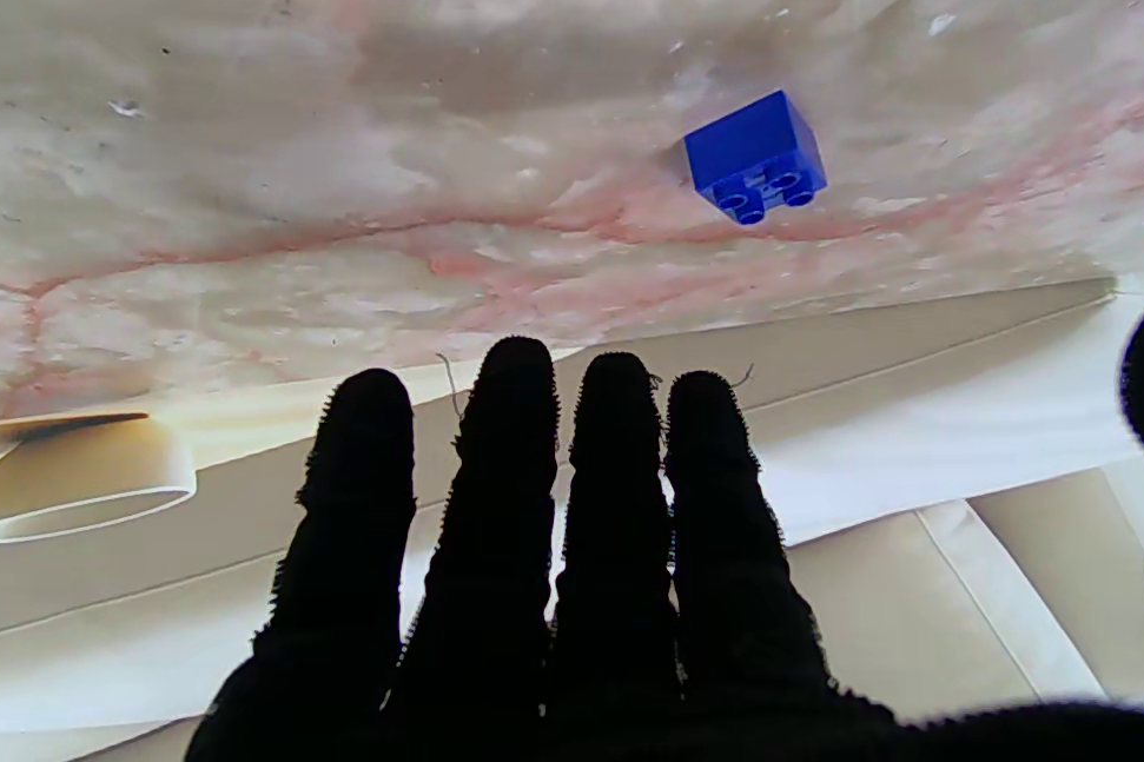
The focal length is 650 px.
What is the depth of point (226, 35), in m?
0.14
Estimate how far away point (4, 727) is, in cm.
28.3
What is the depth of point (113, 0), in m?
0.12
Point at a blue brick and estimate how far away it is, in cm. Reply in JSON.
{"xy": [755, 157], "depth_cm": 18.8}
